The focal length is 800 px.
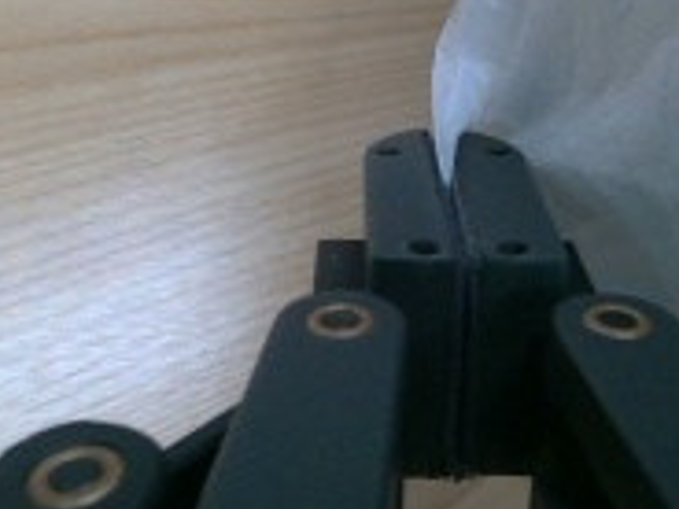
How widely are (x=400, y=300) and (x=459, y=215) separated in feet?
0.055

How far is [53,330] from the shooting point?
134 mm

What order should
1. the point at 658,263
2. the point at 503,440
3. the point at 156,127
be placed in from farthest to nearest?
the point at 156,127, the point at 658,263, the point at 503,440

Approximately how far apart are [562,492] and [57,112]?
11.1cm

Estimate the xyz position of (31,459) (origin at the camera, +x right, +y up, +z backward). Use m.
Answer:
(-0.024, -0.016, -0.065)

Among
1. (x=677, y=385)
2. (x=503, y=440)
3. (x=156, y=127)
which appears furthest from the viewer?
(x=156, y=127)

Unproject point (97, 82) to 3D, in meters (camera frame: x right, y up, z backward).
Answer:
(-0.045, 0.032, -0.152)

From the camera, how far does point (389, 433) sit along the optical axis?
6.4 centimetres

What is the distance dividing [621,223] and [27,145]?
10.3cm

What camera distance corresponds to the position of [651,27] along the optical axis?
0.119m

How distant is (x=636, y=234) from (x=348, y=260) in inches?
2.14

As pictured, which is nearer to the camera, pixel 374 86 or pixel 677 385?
pixel 677 385

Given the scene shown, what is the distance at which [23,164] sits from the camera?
0.142 m

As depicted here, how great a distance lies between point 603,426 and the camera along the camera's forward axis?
65mm

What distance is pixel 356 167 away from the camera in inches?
6.33

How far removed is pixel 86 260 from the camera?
0.139m

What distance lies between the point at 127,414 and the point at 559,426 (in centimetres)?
7.7

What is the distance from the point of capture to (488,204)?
0.100 metres

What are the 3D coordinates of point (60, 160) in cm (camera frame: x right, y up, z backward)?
(-4.9, 1.7, -14.4)

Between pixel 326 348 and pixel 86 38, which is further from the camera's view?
pixel 86 38

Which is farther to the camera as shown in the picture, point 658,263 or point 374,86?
point 374,86

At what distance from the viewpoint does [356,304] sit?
0.082 m
